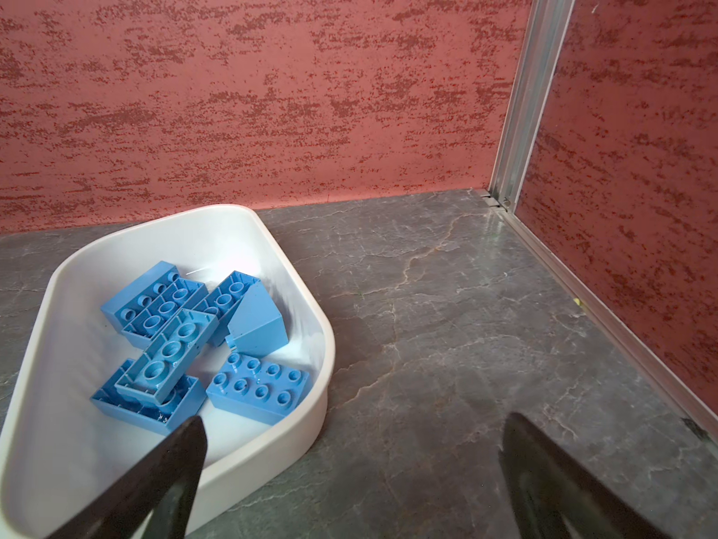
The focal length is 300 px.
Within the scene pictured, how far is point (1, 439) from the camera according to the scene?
0.137 m

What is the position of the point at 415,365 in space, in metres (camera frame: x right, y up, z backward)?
(0.043, -0.069, -0.238)

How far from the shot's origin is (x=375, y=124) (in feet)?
1.370

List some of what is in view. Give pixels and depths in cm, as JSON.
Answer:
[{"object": "wedge", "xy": [258, 321], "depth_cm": 22.8}, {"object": "white container", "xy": [62, 419], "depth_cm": 16.6}]

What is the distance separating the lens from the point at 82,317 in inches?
8.98

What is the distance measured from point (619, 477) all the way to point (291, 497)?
0.619ft

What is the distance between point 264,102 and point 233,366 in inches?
12.50

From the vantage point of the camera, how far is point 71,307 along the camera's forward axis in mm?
219

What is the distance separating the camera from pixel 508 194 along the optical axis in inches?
18.72

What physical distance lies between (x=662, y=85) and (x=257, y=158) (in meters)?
0.435

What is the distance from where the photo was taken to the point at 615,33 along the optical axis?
29.8cm

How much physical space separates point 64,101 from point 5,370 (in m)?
0.300

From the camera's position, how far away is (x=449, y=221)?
38.8 cm

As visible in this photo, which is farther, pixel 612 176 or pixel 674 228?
pixel 612 176

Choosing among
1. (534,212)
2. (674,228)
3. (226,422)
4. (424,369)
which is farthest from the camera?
(534,212)

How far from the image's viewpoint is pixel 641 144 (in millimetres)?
288

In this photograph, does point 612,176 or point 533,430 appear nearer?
point 533,430

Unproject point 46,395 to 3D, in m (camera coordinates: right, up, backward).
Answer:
(-0.175, -0.066, -0.164)
